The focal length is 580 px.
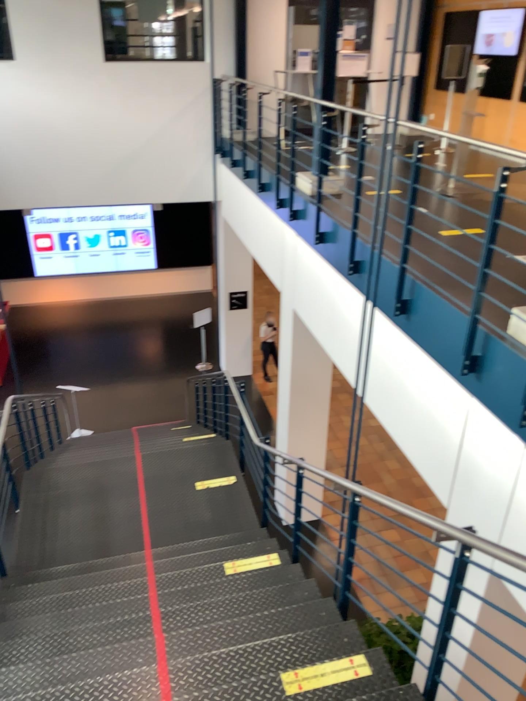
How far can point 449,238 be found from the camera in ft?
11.0

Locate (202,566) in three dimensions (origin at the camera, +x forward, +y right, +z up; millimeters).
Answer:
(4109, -421, -1594)

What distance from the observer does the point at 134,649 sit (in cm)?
306

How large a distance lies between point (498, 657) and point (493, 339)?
2.34 metres

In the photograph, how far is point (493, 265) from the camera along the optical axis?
304 cm

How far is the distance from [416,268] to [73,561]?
3444 millimetres

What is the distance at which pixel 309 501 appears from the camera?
381 cm

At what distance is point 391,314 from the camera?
4207 millimetres

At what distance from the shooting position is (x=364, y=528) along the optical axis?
292cm

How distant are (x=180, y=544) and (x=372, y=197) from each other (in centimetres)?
309

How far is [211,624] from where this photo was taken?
127 inches

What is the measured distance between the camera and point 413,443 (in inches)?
170

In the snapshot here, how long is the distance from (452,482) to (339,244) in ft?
7.29

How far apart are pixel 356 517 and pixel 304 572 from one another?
109 cm

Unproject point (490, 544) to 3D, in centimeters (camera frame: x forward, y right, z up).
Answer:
(347, 137, -121)

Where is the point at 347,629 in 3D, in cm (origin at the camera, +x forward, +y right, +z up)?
(293, 44, -146)

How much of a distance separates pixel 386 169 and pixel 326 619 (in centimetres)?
288

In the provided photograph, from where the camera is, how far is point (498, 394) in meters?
3.31
